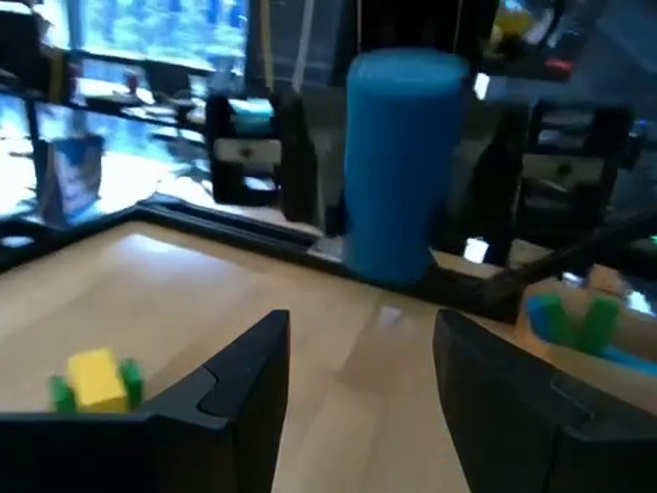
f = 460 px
To find the green block seen at (129, 371) in the image after spotting the cylinder seen at (405, 80), should I look left or right?
Left
To move the view from the cylinder seen at (405, 80) over to the green block seen at (129, 371), should the frame pan left or right?
Left
